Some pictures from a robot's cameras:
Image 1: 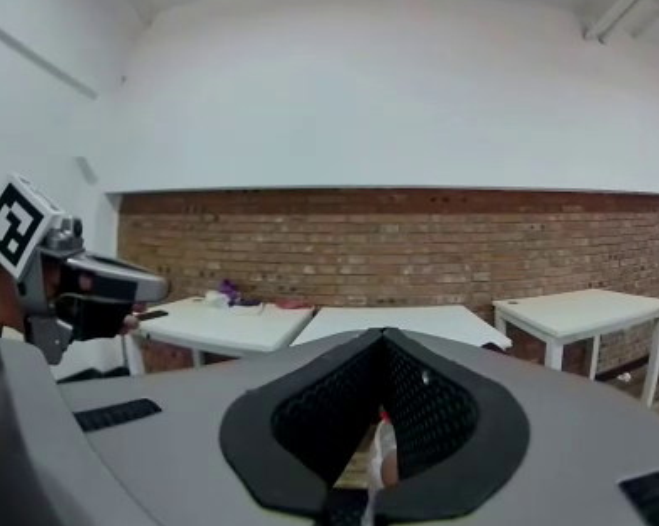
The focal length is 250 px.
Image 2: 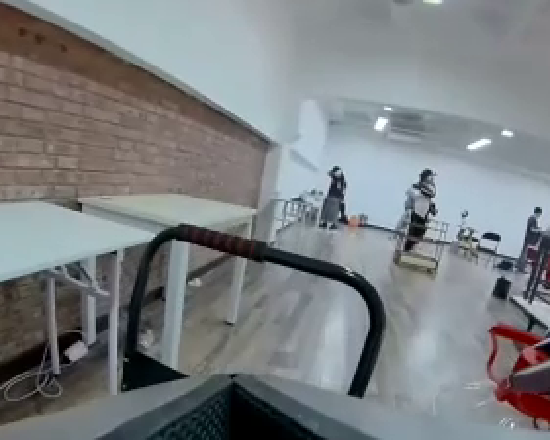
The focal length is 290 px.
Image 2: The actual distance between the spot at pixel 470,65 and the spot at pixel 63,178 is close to 13.5ft.
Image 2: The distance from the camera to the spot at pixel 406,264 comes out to 14.8ft.
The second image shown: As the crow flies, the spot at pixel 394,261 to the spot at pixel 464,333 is 7.9ft.
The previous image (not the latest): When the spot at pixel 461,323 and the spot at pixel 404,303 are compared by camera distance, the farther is the spot at pixel 404,303.
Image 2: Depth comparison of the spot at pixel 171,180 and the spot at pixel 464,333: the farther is the spot at pixel 464,333.
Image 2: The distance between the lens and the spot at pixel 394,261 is 15.3ft.
